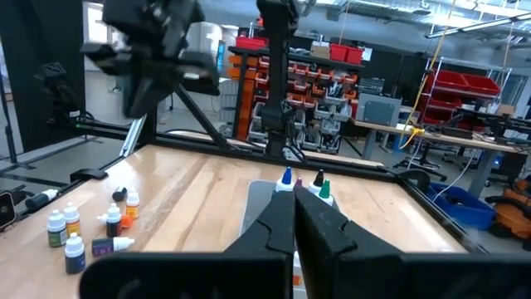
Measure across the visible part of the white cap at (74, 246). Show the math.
Physical span ≈ 2.7 cm
Opposite edges: (74, 232), (74, 257)
Span in the image = 257 - 232 = 25 px
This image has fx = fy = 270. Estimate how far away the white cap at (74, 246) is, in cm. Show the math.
Depth = focal length × physical span / span in the image = 270 × 2.7 / 25 = 29.2 cm
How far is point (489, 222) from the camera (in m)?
2.252
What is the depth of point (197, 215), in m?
0.460
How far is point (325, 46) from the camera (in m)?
2.155
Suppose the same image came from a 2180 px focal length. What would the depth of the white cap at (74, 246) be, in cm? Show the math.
Depth = focal length × physical span / span in the image = 2180 × 2.7 / 25 = 235.4 cm
